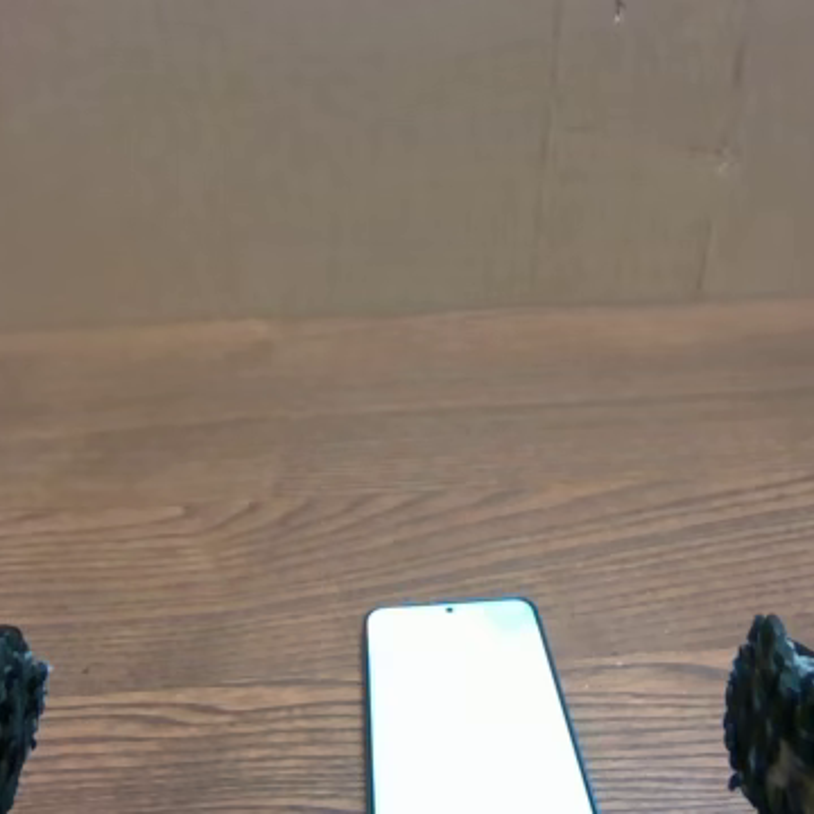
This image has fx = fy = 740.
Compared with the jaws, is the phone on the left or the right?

Right, no doubt.

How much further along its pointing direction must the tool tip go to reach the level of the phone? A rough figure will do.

Around 12 cm forward.

